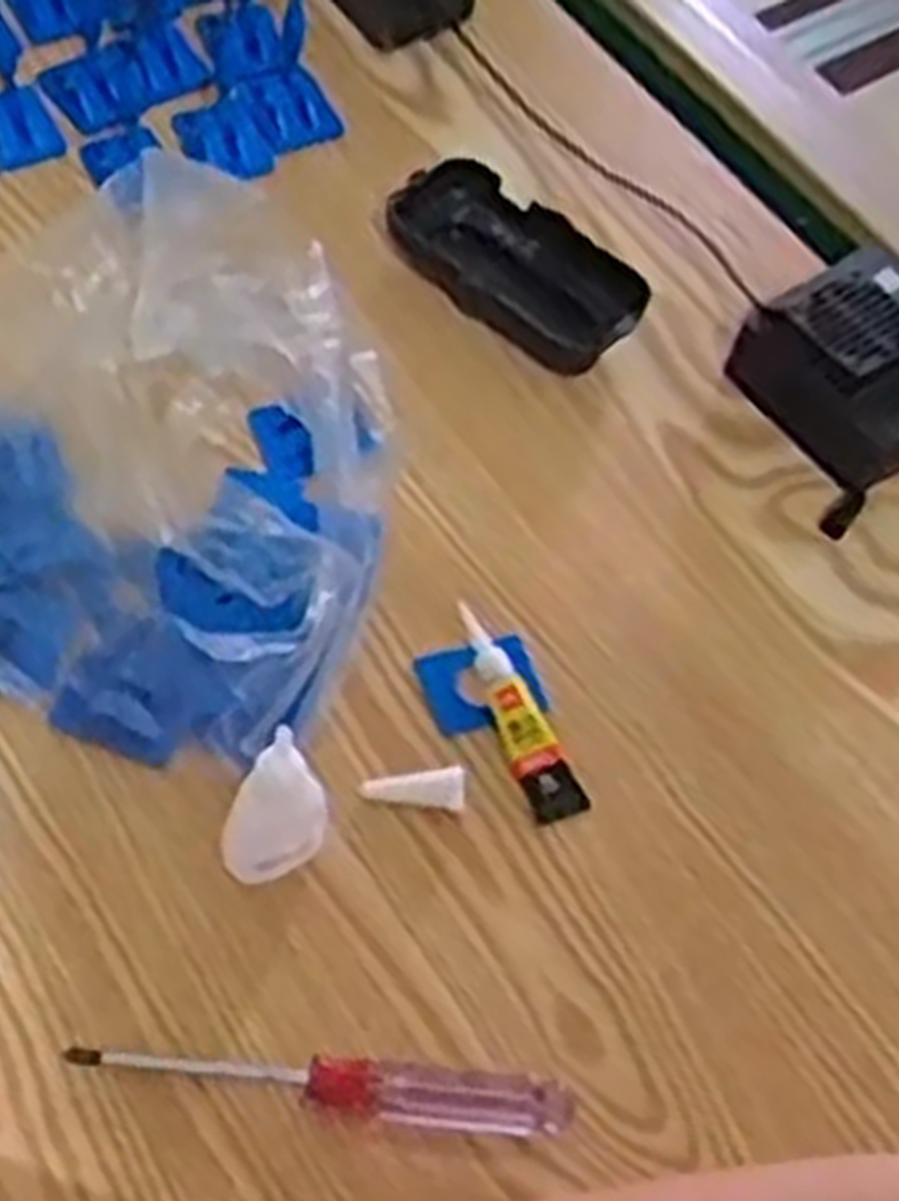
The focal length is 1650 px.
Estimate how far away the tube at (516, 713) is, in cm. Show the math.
Edge pixels: (459, 602), (566, 819)
Physical size ~ 8.4 cm
Size in pixels = sqrt((566 - 459)**2 + (819 - 602)**2) = 242 px
Depth = focal length * physical size / size in pixels = 1650 * 8.4 / 242 = 57.3 cm
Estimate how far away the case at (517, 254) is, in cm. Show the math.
Edge pixels: (400, 187), (623, 338)
Physical size ~ 11.0 cm
Size in pixels = sqrt((623 - 400)**2 + (338 - 187)**2) = 269 px
Depth = focal length * physical size / size in pixels = 1650 * 11.0 / 269 = 67.5 cm
